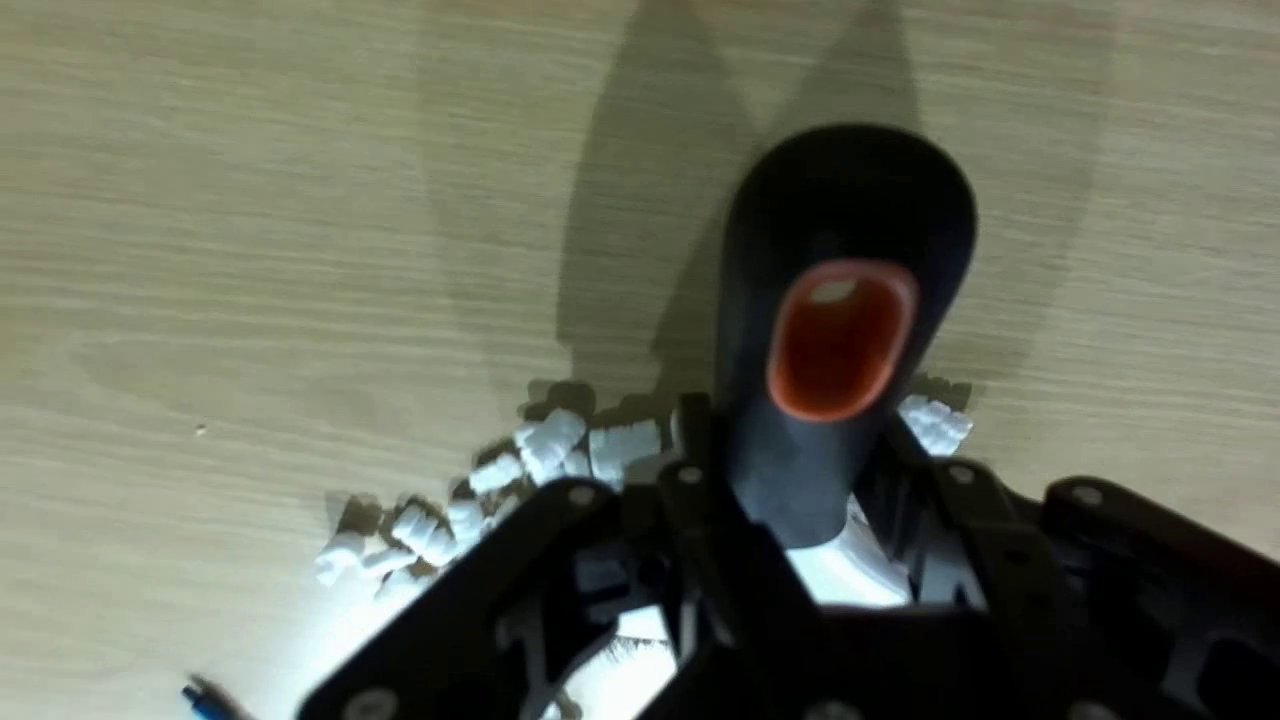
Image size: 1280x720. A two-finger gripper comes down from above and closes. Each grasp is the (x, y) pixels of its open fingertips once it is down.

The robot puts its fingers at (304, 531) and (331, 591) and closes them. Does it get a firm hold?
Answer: No

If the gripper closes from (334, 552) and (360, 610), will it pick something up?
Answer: No

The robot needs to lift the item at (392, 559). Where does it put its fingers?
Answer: [[322, 505], [396, 598]]

